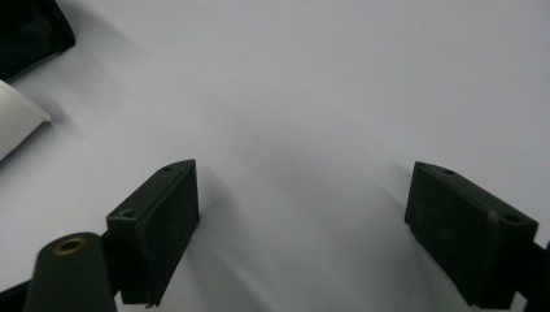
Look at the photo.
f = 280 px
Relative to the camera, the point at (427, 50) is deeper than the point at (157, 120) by 2 cm.
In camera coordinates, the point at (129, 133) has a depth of 12 cm.
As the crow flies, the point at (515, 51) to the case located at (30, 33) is 24 cm.
